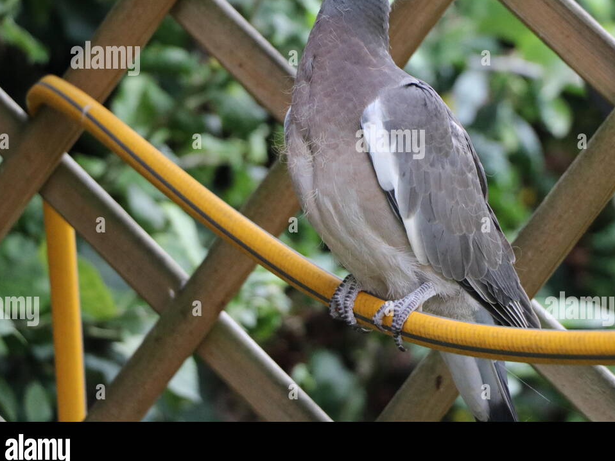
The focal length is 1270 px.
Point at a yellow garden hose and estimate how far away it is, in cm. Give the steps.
Position in the image: (65, 317)
Edges: (45, 201), (74, 420)
Size in pixels = √((74 − 45)² + (420 − 201)²) = 221 px
Physical size ≈ 14.5 cm
Depth = focal length × physical size / size in pixels = 1270 × 14.5 / 221 = 83.3 cm
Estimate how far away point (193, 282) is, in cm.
83.1
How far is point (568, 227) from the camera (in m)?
0.778
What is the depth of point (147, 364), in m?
0.842
